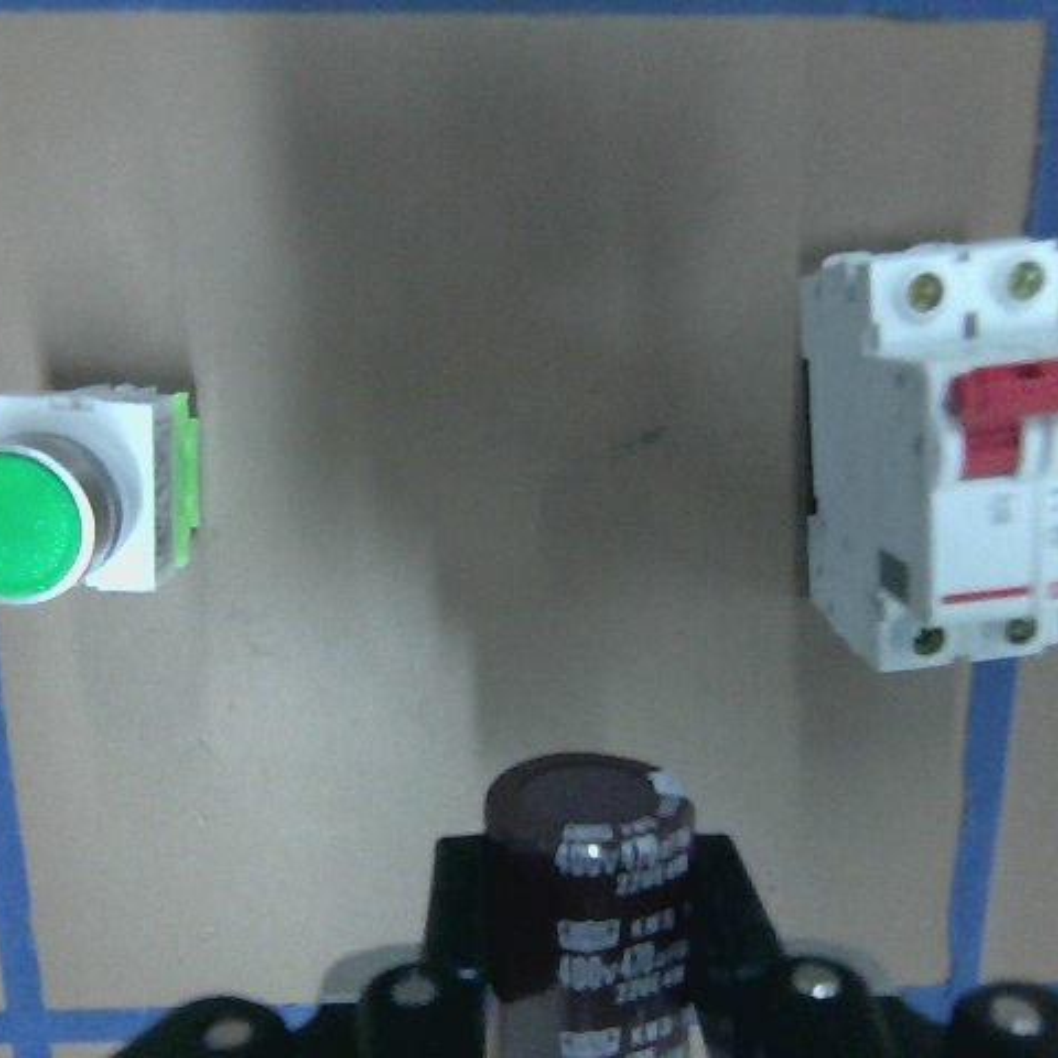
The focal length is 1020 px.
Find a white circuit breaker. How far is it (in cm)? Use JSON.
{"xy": [984, 430], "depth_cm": 15.8}
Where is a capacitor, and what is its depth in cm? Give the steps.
Location: (587, 827)
Edge pixels: (490, 905), (691, 905)
Apparent size = 691 − 490 = 201 px
Physical size ≈ 2.8 cm
Depth = focal length × physical size ÷ apparent size = 1020 × 2.8 ÷ 201 = 14.2 cm
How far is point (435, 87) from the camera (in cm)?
20.7
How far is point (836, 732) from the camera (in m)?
0.242
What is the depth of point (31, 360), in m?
0.217
